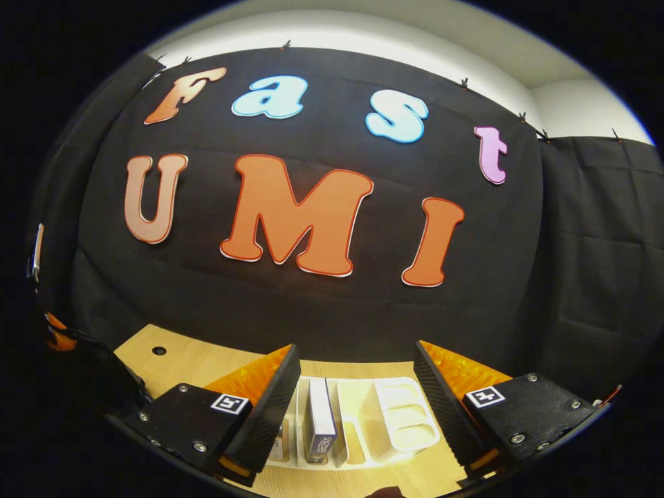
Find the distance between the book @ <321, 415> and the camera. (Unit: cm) The camera is 23.3 centimetres from the book @ <321, 415>.
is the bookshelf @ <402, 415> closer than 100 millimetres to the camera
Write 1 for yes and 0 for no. 0
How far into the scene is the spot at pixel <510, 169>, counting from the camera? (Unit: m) Maybe 0.607 metres.
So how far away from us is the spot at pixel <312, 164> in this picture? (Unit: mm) Maybe 538 millimetres.
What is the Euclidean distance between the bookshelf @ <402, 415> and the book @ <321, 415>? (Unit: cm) It comes to 18.2 centimetres.
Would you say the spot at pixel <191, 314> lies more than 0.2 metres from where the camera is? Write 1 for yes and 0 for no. 1
